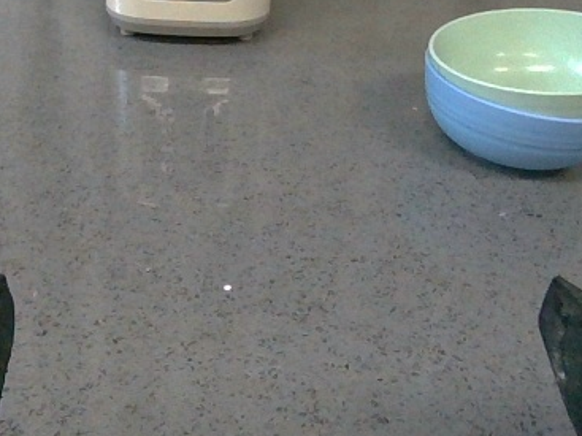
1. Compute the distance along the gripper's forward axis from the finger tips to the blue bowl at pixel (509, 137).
About 10.1 inches, forward only.
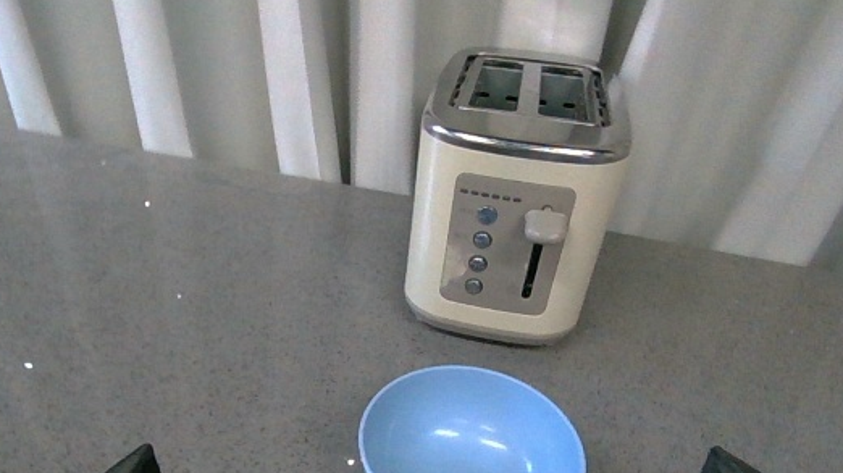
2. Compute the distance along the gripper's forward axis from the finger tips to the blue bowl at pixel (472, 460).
About 10.0 inches, forward only.
